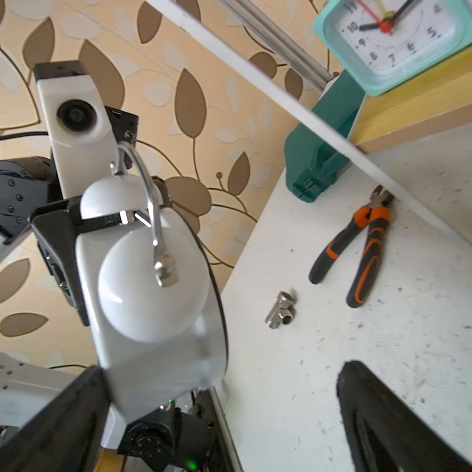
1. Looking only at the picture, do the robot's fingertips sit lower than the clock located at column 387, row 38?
Yes.
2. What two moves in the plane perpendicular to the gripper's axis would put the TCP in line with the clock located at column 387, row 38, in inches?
Go 3.5 in right and 4.4 in up.
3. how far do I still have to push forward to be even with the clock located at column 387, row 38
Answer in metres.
Looks like 0.107 m.
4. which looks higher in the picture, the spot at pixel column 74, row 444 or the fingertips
In the picture, the fingertips appear higher than the spot at pixel column 74, row 444.
